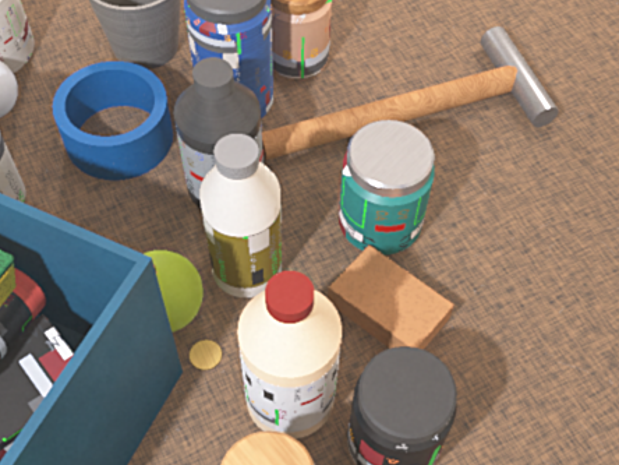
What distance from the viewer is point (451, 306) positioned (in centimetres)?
66.4

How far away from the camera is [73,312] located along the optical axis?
25.16 inches

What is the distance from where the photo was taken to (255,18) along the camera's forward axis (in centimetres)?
69.6

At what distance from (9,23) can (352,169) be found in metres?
0.354

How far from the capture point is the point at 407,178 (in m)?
0.642

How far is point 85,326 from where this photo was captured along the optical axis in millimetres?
652

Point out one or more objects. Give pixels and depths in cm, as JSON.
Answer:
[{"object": "jar", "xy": [400, 415], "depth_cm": 53.9}, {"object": "coin", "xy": [205, 355], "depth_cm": 66.5}, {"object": "bottle", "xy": [241, 218], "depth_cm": 60.4}]

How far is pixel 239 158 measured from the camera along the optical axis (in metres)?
0.579

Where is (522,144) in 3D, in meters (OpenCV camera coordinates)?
(0.199, -0.082, 0.789)

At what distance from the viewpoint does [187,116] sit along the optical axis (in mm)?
659

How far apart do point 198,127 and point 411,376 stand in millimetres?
252

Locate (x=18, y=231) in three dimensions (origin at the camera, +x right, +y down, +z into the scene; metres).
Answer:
(-0.188, -0.001, 0.559)

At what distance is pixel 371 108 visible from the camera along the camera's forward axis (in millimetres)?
776
